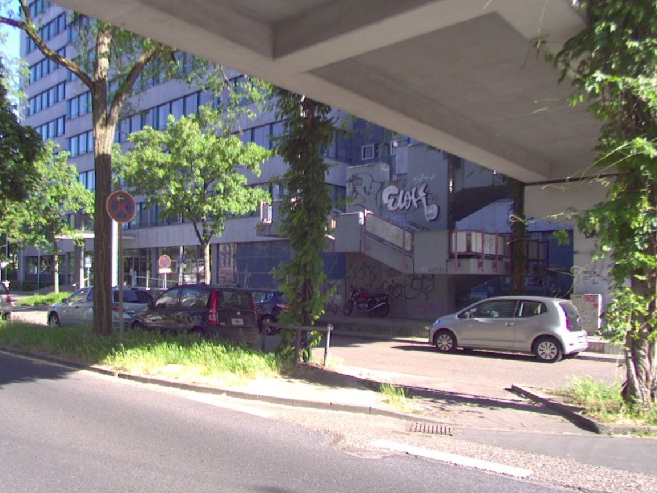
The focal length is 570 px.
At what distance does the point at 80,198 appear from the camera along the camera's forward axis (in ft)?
116

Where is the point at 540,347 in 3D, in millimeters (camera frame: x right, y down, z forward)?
(4738, 2243, 13702)

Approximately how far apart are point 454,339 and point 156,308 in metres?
7.50

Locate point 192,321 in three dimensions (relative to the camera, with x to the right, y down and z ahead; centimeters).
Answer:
(-289, 155, 1177)

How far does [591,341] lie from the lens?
1441 cm

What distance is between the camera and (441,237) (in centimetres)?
1796

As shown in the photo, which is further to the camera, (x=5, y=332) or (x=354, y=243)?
(x=354, y=243)

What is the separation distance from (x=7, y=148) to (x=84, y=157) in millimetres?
41141

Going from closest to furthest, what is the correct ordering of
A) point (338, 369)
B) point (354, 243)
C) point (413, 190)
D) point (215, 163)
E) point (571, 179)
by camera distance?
point (338, 369)
point (571, 179)
point (354, 243)
point (413, 190)
point (215, 163)

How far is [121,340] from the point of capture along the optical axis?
1004cm

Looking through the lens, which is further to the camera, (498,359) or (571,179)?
(571,179)

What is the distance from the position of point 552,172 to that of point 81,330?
14.0 m

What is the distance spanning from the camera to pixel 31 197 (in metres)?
14.9

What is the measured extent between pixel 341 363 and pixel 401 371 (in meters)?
1.22

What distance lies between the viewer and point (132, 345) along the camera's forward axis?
33.0 feet

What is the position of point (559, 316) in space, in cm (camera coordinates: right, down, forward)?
(510, 154, 1367)

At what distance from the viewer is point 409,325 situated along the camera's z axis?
19.3 meters

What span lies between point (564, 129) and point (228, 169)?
1429 centimetres

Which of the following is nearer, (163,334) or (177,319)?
(163,334)

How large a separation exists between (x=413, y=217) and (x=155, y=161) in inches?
429

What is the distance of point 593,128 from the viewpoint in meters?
14.5

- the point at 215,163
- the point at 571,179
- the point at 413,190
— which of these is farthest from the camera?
the point at 215,163

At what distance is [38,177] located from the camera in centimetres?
1528
